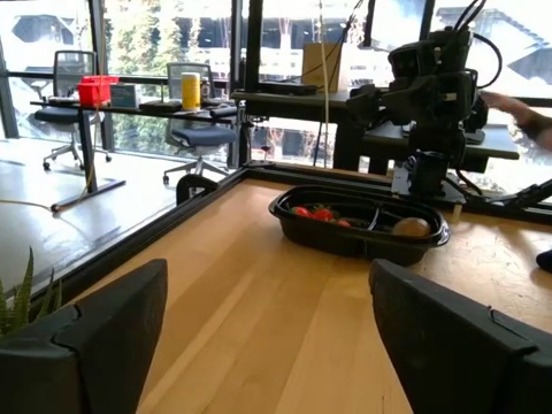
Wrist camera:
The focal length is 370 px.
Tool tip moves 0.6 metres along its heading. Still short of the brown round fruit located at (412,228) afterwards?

no

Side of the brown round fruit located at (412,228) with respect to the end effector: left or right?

right

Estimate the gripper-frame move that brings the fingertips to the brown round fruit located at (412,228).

right: 0.219 metres, down: 0.132 metres, forward: 0.353 metres

